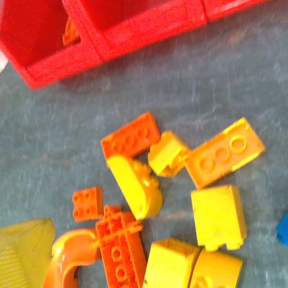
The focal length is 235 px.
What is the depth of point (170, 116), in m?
0.24
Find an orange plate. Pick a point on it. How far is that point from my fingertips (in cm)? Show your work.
Where the fingertips would meet: pixel (173, 229), depth ~ 9.3 cm
Orange plate: pixel (122, 252), depth ~ 20.3 cm
Ahead = object depth - fingertip depth = 20.3 - 9.3 = 11.0 cm
Right of the fingertips ~ -4.4 cm
Down from the fingertips ~ 6.2 cm
Distance = sqrt(ahead**2 + right**2 + down**2) = sqrt(11.0**2 + (-4.4)**2 + 6.2**2) = 13.4 cm
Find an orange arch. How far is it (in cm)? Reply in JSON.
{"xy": [71, 258], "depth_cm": 23.4}
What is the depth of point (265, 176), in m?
0.19
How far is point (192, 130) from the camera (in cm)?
22.6
